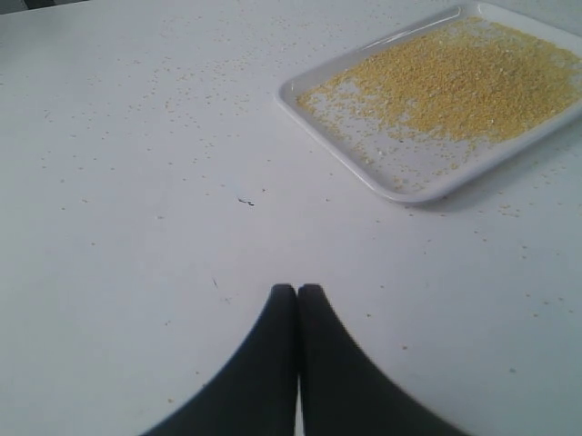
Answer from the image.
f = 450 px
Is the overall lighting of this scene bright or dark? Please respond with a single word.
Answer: Bright
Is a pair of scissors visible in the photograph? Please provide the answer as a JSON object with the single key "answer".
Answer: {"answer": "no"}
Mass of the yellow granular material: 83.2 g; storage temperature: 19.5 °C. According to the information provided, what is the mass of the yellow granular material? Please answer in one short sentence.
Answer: The mass of the yellow granular material is 83.2 g.
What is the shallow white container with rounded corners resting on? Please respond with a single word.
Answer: Table
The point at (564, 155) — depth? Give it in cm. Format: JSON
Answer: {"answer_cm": 32}
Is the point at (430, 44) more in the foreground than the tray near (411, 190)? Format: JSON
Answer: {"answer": false}
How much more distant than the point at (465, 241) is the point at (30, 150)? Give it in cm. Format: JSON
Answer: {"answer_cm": 13}
